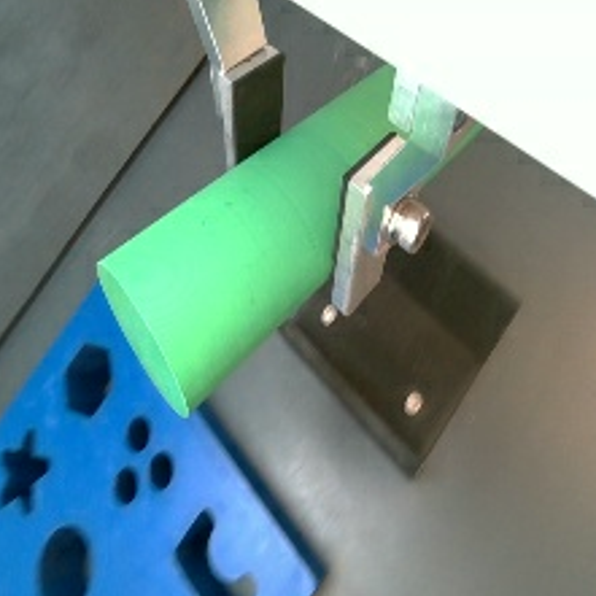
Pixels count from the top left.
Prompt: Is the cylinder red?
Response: No, it's green.

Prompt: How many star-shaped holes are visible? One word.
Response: One

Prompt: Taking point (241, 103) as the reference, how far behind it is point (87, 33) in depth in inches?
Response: Approx. 8.8 inches.

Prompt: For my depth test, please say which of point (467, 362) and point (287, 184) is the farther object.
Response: Point (467, 362).

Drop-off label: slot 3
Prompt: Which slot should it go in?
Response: Slot 3

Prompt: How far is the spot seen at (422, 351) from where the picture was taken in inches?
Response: Approx. 11.8 inches.

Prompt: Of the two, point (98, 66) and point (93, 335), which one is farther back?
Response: Point (98, 66).

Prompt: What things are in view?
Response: Green cylinder, metal gripper fingers, blue board with holes, dark plate with screws

